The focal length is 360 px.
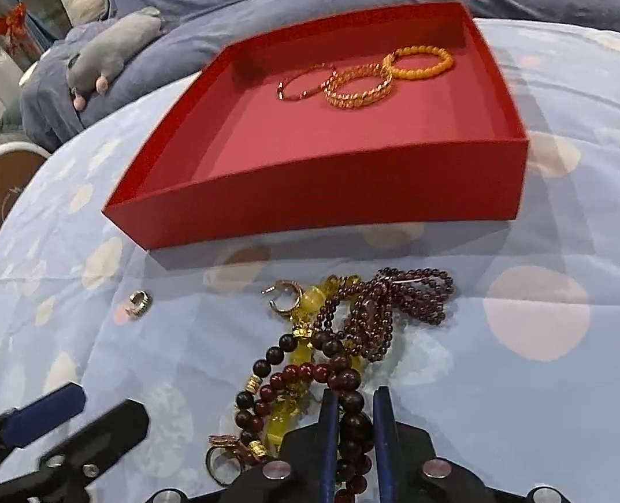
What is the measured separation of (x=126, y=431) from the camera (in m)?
0.116

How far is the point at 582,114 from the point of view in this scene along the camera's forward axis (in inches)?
7.37

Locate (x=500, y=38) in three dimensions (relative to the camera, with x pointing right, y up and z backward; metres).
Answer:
(0.179, 0.229, -0.281)

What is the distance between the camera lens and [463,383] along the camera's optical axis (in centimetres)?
12.4

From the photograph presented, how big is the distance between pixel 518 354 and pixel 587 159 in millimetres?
137

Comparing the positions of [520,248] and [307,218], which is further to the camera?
[307,218]

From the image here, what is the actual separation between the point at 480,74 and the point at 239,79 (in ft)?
0.817

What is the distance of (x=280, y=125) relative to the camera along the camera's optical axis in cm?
27.9

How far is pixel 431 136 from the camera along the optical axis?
21.2cm

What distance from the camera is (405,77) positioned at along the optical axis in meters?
0.264

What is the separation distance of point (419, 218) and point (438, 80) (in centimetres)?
15.5

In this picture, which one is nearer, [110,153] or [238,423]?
[238,423]

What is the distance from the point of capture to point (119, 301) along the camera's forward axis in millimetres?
227

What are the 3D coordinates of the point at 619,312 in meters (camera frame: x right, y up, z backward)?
(0.134, -0.021, -0.111)

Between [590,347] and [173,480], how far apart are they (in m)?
0.202

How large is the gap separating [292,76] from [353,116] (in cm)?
12.5

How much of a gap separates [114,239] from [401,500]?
294 millimetres

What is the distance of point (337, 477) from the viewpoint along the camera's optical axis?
10.6 cm

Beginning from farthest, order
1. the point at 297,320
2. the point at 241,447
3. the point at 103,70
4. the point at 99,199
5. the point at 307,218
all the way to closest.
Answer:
the point at 103,70
the point at 99,199
the point at 307,218
the point at 297,320
the point at 241,447

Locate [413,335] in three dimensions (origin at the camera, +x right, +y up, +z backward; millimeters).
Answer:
(43, -35, -143)

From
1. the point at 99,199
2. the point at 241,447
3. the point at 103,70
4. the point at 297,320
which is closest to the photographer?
the point at 241,447

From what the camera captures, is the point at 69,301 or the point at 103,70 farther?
the point at 103,70

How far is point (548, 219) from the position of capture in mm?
151
